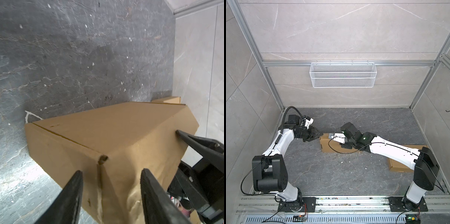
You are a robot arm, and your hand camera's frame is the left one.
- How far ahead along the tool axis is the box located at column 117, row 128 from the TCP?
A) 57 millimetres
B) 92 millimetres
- A
